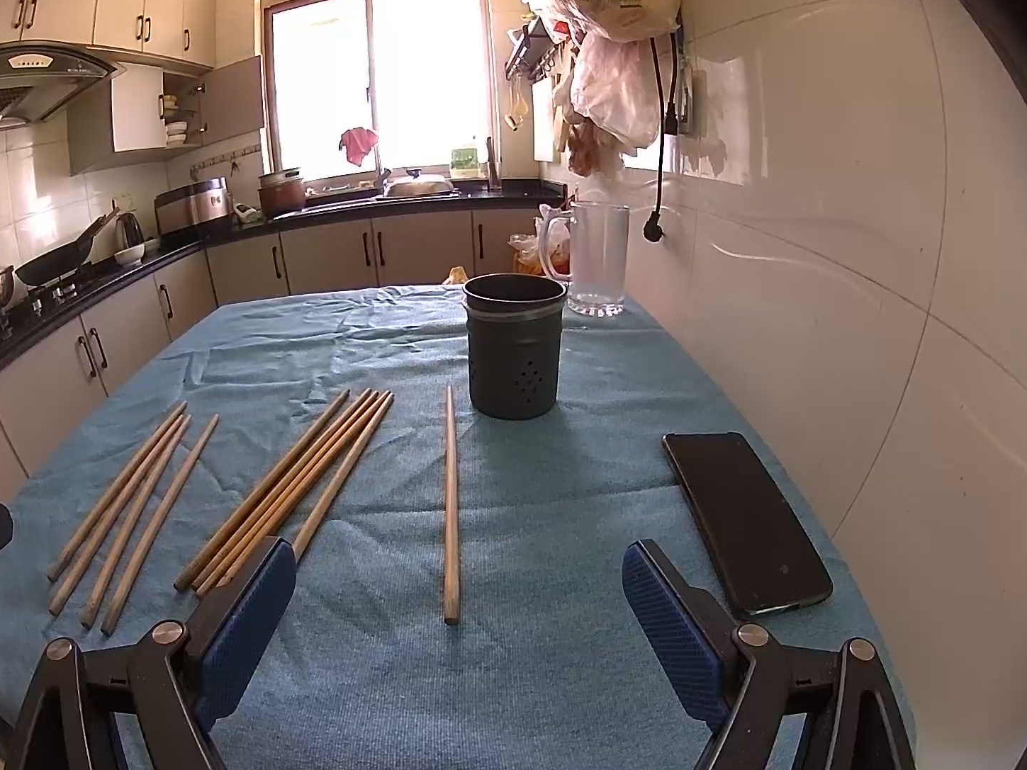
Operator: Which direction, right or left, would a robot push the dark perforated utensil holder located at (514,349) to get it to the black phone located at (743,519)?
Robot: Right
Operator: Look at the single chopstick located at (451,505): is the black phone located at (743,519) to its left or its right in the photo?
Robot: Right
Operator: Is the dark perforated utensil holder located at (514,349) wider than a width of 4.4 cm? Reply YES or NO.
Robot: YES
